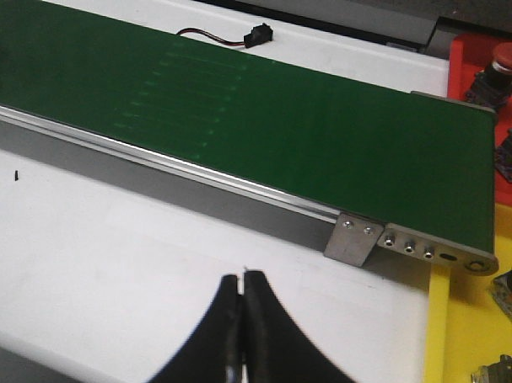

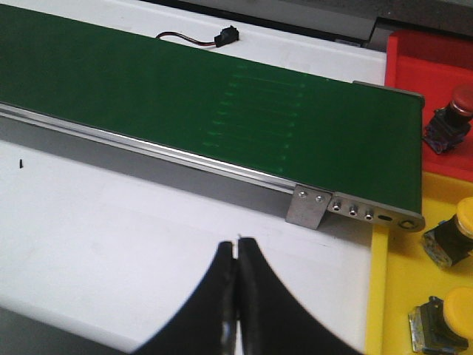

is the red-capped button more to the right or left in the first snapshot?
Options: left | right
right
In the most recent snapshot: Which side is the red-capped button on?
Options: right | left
right
